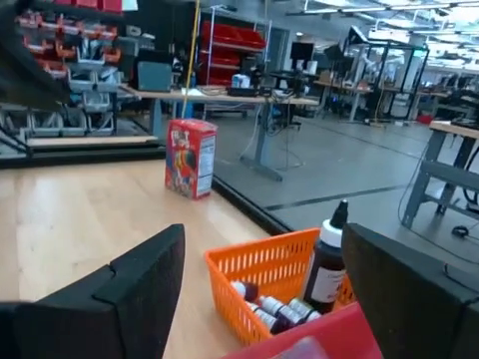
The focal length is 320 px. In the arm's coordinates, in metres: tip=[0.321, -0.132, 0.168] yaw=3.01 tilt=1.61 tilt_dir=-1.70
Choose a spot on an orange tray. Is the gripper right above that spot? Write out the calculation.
Orange tray: at (275, 279)
Where the gripper would land: below the image
Gap right in the image ≈ 0.054 m
Gap up in the image ≈ 0.199 m
Image right, in the arm's axes = (cos(yaw), sin(yaw)) = (cos(3.01), sin(3.01)) = (-0.991, 0.131)
Image up, in the arm's axes = (-sin(yaw), cos(yaw)) = (-0.131, -0.991)
Move = gap right × image right + gap up × image up = 0.054 × (-0.991, 0.131) + 0.199 × (-0.131, -0.991) = (-0.080, -0.190) m
Goal = tip + move = (0.321, -0.132) + (-0.080, -0.190) = (0.241, -0.322) m
Distance to move = √((-0.080)² + (-0.190)²) = 0.206 m
Lined up (within 0.02 m)? 0.206 ≥ 0.02, so no
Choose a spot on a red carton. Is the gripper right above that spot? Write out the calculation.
Red carton: at (191, 158)
Where the gripper would land: below the image
Gap right in the image ≈ -0.066 m
Gap up in the image ≈ 0.398 m
Image right, in the arm's axes = (cos(yaw), sin(yaw)) = (cos(3.01), sin(3.01)) = (-0.991, 0.131)
Image up, in the arm's axes = (-sin(yaw), cos(yaw)) = (-0.131, -0.991)
Move = gap right × image right + gap up × image up = -0.066 × (-0.991, 0.131) + 0.398 × (-0.131, -0.991) = (0.013, -0.403) m
Goal = tip + move = (0.321, -0.132) + (0.013, -0.403) = (0.334, -0.535) m
Distance to move = √(0.013² + (-0.403)²) = 0.403 m
Lined up (within 0.02 m)? 0.403 ≥ 0.02, so no
